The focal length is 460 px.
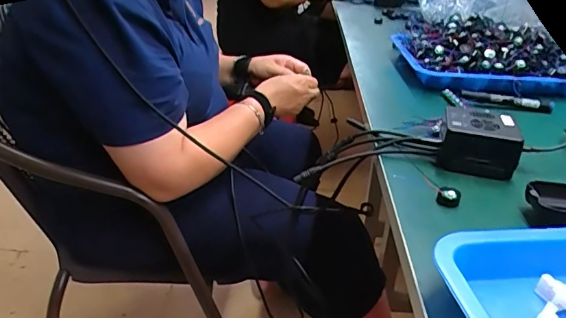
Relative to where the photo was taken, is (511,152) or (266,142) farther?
(266,142)

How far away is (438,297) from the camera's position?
1.114 ft

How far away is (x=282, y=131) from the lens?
1161 mm

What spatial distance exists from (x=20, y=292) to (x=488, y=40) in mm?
1470

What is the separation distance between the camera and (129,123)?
2.194 feet

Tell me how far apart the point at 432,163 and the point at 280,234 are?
272mm

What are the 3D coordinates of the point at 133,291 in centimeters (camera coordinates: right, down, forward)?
(-41.3, 36.7, 127.6)

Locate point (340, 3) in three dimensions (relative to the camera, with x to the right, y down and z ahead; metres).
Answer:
(0.183, -0.498, 1.471)

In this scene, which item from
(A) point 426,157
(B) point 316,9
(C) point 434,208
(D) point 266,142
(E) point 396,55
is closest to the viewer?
(C) point 434,208

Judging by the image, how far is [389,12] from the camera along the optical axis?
1.28 metres

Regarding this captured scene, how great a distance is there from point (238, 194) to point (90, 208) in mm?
239

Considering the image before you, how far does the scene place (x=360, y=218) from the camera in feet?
2.64

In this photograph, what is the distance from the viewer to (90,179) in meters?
0.70

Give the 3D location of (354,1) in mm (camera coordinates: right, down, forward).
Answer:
(228, -502, 1466)

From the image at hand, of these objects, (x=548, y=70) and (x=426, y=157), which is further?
(x=548, y=70)

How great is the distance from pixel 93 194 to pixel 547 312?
2.062 ft

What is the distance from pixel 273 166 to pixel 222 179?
517 millimetres

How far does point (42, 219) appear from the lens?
823 millimetres

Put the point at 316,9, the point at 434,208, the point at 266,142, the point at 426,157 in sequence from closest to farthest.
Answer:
the point at 434,208 < the point at 426,157 < the point at 266,142 < the point at 316,9

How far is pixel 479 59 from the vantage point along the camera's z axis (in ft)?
2.43

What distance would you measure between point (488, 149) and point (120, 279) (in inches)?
27.57

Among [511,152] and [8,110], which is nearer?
[511,152]

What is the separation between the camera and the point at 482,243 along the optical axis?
34.5 centimetres
